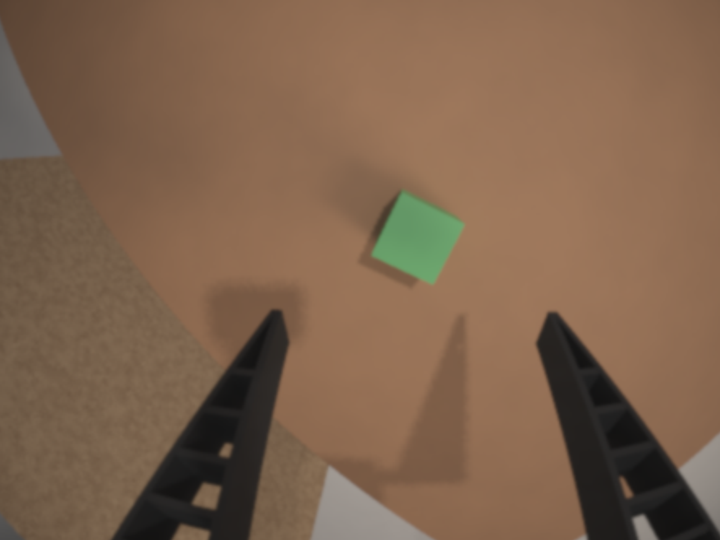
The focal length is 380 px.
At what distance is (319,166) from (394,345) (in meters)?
0.109

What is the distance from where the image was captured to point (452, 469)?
23.9 cm

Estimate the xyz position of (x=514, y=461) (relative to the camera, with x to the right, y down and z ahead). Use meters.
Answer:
(0.108, 0.139, 0.233)

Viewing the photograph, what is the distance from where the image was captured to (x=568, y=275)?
0.637 feet

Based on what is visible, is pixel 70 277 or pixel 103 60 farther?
pixel 70 277

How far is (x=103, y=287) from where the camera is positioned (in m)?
0.590

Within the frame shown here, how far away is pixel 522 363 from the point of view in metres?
0.212

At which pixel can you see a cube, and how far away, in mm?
[418, 236], 167 mm

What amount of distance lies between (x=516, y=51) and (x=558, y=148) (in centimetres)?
5.8

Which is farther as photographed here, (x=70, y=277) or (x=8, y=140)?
(x=8, y=140)

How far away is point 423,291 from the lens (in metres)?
0.206

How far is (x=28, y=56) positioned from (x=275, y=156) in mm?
259

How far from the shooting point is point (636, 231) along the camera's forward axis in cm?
18.2

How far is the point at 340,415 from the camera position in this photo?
0.235 metres

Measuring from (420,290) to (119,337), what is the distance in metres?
0.580

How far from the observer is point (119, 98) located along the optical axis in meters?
0.196

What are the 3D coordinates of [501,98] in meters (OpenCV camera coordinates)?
(0.073, -0.089, 0.174)

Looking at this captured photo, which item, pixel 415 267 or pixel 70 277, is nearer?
pixel 415 267
